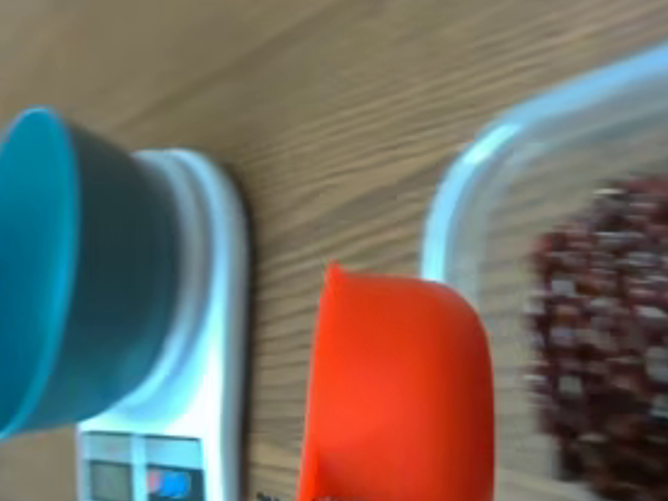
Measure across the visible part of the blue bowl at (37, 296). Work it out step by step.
Physical size: about 13.7 cm
Edges: (46, 428), (90, 133)
Size in pixels = sqrt((90 - 46)^2 + (428 - 133)^2) = 298 px
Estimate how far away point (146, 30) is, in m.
0.562
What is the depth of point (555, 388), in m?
0.219
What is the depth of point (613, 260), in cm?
21.6
